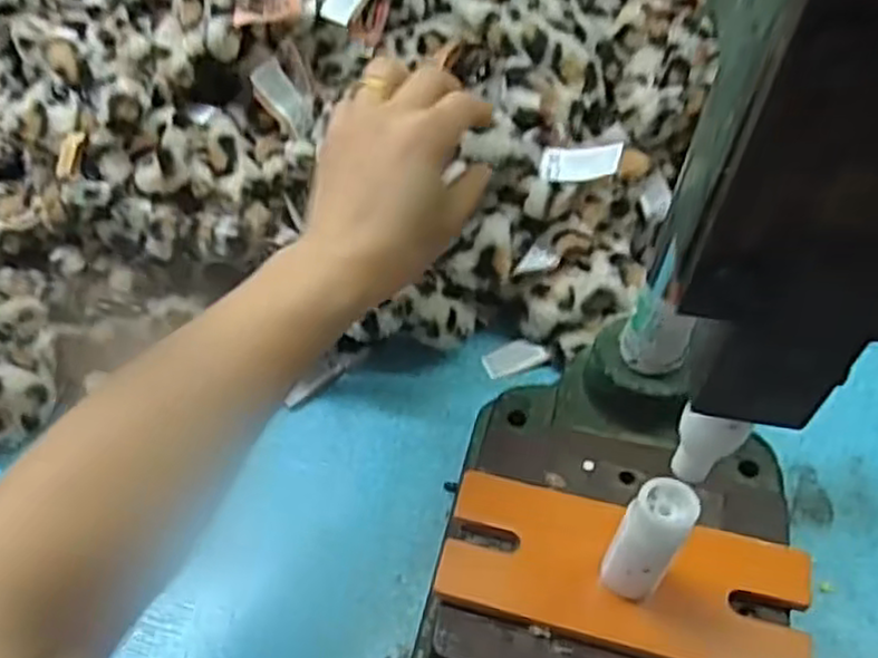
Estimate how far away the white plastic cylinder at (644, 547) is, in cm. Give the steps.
Opposite edges: (680, 480), (620, 599)
Real span ≈ 5.7 cm
Span in pixels = √((680 − 620)² + (599 − 480)²) = 133 px
Focal length ≈ 760 px
Distance from the camera = focal length × real span / span in pixels = 760 × 5.7 / 133 = 32.6 cm
